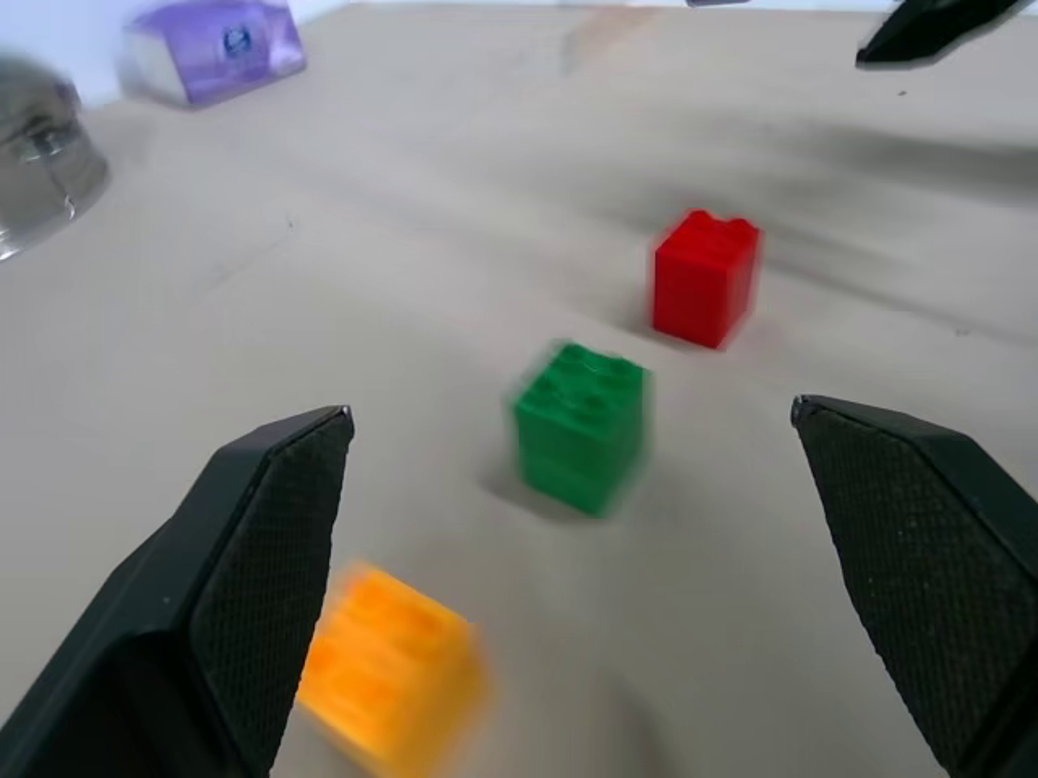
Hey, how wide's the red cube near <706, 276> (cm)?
4.1 cm.

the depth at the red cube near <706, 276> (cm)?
23.2 cm.

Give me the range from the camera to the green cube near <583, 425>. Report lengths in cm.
18.1 cm.

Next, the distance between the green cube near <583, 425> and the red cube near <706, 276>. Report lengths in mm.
87 mm.

